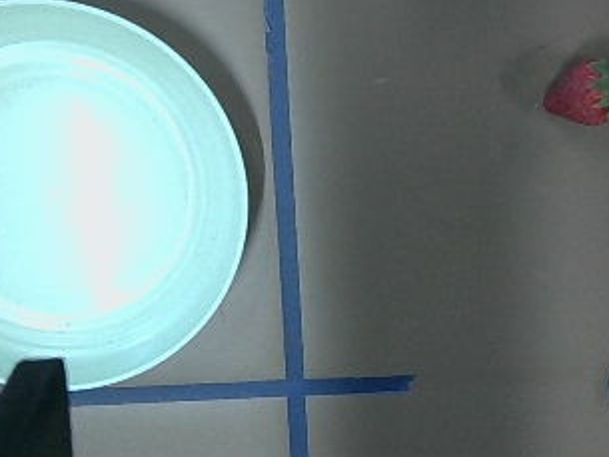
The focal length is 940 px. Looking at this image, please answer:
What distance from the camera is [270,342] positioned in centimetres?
49.7

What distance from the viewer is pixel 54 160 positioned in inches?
18.06

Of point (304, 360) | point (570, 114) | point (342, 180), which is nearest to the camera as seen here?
point (570, 114)

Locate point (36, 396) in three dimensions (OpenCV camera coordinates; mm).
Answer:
(-37, 23, 131)

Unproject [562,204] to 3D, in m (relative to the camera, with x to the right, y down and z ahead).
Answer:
(0.129, -0.012, 0.473)

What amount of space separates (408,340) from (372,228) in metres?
0.065

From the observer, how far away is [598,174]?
1.534ft

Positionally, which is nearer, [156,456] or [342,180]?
[342,180]

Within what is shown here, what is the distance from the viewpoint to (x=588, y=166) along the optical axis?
1.530 feet

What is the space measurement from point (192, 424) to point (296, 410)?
0.186ft

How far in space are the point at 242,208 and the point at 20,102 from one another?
0.120 meters

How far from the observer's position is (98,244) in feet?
1.552

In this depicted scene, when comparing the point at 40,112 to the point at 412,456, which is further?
the point at 412,456

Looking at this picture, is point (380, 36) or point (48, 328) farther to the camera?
point (48, 328)

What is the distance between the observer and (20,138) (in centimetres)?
45.5

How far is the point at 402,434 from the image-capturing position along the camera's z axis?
0.514 meters

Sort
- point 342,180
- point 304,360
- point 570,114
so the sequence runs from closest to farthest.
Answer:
point 570,114
point 342,180
point 304,360

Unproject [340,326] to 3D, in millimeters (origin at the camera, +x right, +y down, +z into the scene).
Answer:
(19, 51, 494)

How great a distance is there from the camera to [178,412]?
0.510 meters

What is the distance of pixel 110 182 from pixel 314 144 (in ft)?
0.338

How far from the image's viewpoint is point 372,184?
0.469 m

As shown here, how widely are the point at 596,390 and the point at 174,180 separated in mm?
247

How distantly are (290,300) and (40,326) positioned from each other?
13.0 cm
